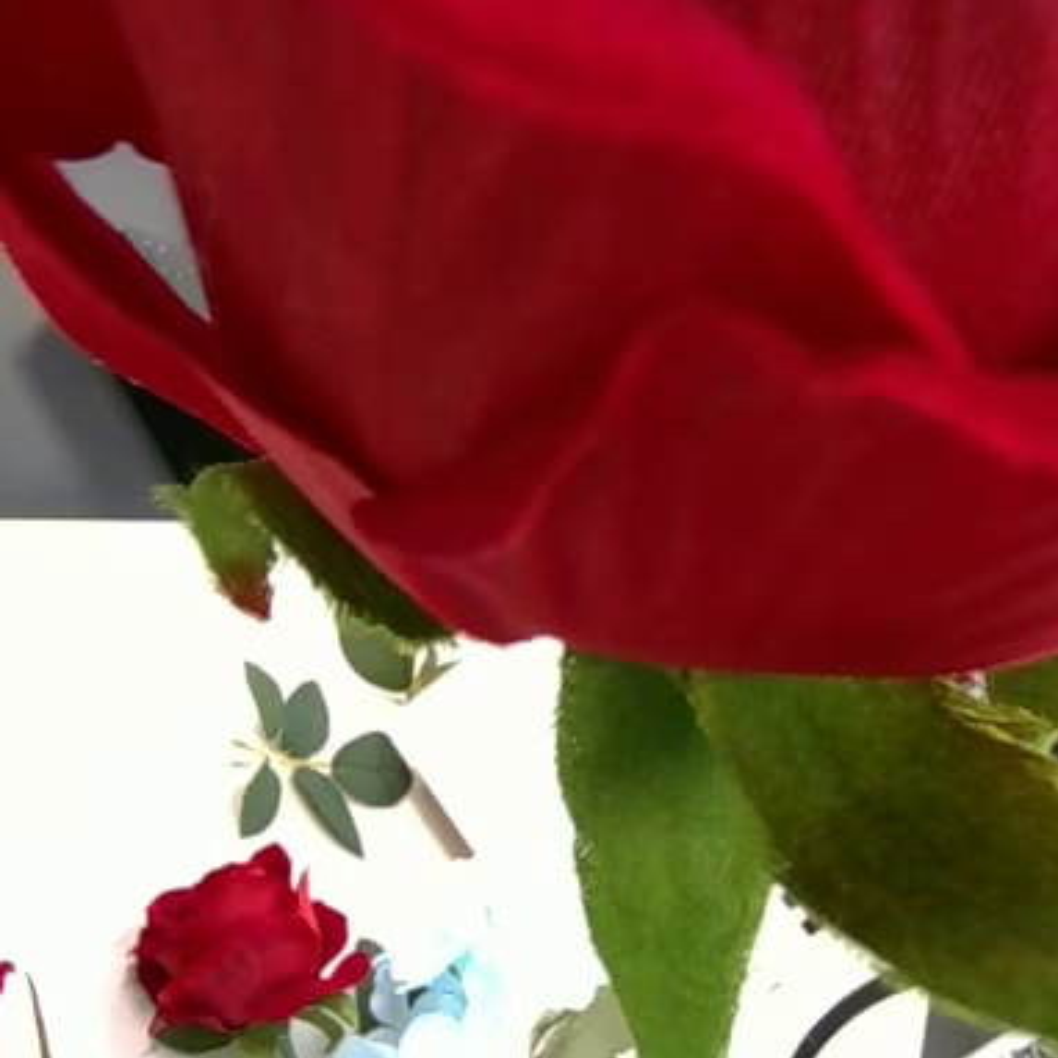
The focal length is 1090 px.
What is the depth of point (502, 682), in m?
0.693
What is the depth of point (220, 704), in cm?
57.5
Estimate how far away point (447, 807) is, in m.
0.639
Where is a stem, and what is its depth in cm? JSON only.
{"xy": [289, 1056], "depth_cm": 46.0}
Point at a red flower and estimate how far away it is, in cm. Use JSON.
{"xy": [236, 945], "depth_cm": 41.1}
